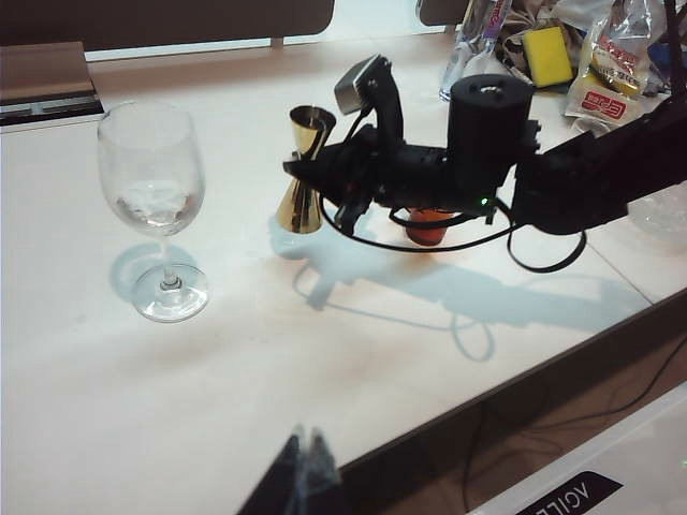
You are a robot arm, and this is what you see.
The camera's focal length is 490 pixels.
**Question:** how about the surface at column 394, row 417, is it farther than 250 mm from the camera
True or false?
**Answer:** true

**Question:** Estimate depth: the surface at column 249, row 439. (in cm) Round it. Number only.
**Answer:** 42

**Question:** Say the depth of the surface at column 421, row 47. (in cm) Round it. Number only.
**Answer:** 98

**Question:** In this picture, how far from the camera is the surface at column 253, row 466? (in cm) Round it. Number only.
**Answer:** 41

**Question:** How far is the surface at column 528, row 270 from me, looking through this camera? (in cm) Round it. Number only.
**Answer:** 61

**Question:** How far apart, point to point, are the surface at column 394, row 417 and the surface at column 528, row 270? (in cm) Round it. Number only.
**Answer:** 27

